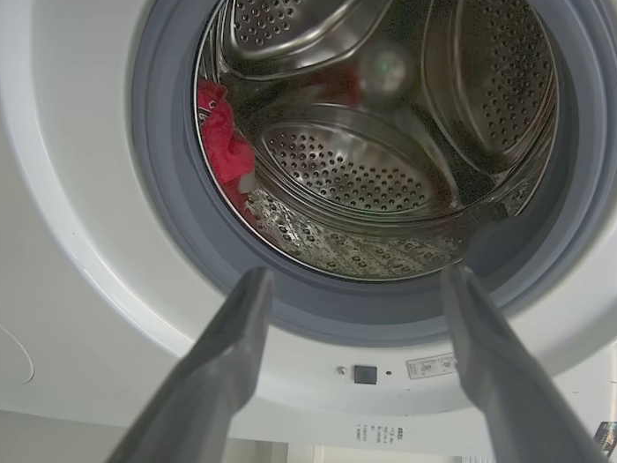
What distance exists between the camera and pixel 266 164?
2.447 ft

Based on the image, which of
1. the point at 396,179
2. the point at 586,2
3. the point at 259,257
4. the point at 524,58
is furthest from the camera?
the point at 396,179

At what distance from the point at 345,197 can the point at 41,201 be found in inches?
19.06

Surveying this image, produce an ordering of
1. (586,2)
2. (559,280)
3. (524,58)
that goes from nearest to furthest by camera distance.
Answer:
1. (586,2)
2. (559,280)
3. (524,58)

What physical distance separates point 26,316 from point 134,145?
217 millimetres

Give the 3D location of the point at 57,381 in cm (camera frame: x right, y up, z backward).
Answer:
(-26.1, -15.8, -47.5)

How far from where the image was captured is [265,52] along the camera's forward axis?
67.8cm

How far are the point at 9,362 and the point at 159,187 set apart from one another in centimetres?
29.0

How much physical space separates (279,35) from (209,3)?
41.3cm

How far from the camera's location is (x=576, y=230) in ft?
0.961

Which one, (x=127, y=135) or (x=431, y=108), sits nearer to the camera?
(x=127, y=135)

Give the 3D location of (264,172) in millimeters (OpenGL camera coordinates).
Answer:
(-70, 99, -746)

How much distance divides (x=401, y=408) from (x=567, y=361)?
0.519ft

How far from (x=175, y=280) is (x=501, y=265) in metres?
0.282

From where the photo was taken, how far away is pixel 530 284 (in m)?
0.319

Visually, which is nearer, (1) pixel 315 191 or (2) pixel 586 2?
(2) pixel 586 2

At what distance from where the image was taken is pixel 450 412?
38.2 centimetres

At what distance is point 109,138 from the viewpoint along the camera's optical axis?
0.341 meters

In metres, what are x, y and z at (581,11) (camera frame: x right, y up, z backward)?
(0.157, 0.128, -0.232)

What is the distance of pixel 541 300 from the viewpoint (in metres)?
0.328

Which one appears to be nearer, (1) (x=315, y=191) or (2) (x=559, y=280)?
(2) (x=559, y=280)

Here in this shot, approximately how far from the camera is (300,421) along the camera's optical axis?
0.428 metres

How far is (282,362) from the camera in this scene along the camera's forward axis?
420mm
